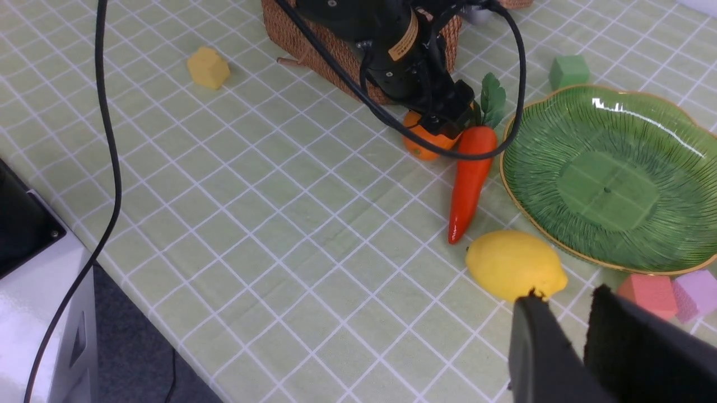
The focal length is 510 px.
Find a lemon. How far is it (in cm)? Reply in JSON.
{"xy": [511, 259], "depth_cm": 45.1}
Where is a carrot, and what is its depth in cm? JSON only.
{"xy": [479, 139], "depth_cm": 55.8}
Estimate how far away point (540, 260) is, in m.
0.449
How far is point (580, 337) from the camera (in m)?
0.474
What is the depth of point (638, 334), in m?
0.091
